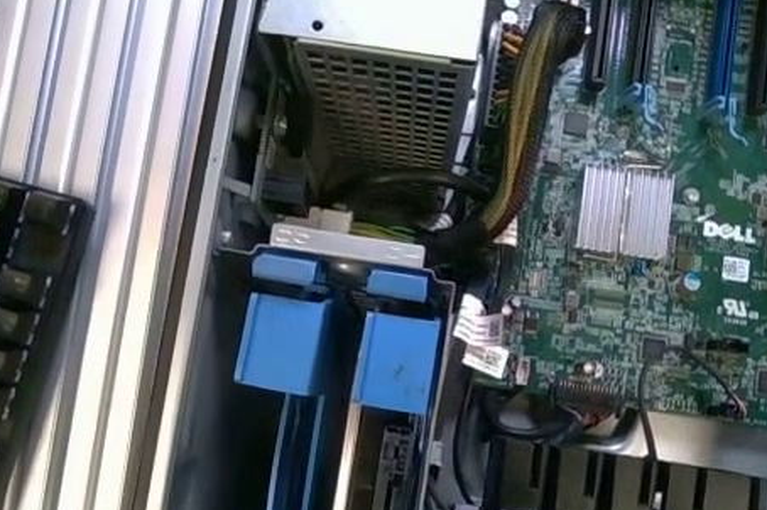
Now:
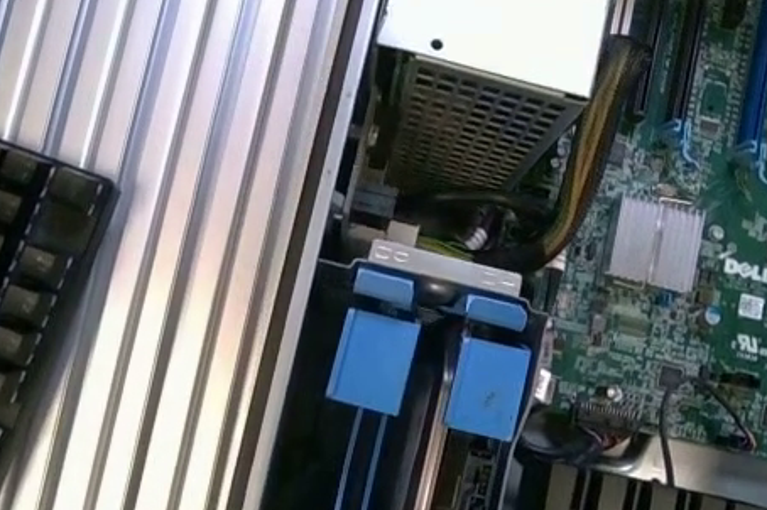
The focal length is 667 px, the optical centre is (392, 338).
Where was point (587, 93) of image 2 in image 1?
[477, 57]
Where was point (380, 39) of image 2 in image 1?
[262, 27]
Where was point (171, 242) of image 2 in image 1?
[148, 254]
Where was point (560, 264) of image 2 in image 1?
[510, 239]
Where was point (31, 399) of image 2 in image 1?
[24, 413]
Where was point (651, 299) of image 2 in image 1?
[627, 270]
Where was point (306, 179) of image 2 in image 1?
[194, 170]
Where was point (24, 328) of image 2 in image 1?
[7, 346]
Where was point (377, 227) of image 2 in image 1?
[295, 214]
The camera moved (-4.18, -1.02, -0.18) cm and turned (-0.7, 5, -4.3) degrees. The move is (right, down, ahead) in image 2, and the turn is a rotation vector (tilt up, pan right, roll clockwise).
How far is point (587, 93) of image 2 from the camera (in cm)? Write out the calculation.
In image 1: (477, 57)
Lens distortion: small
Without the rotation = (477, 57) rotated by (0.7, -5, 4.3) degrees = (440, 55)
Parallax in x = 440 - 587 = -147 px
Pixels from centre = 440 - 392 = 48 px
Depth = (focal length × move right - pixels from centre × move ahead) / parallax = (667 × (-4.18) - 48 × (-0.18)) / (-147) = (-2788.06 - (-8.64)) / (-147) = -2779.42 / (-147) = 18.9 cm
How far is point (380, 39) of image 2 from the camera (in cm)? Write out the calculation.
In image 1: (262, 27)
Lens distortion: small
Without the rotation = (262, 27) rotated by (0.7, -5, 4.3) degrees = (224, -1)
Parallax in x = 224 - 380 = -156 px
Pixels from centre = 224 - 392 = -168 px
Depth = (focal length × move right - pixels from centre × move ahead) / parallax = (667 × (-4.18) - (-168) × (-0.18)) / (-156) = (-2788.06 - 30.24) / (-156) = -2818.3 / (-156) = 18.1 cm
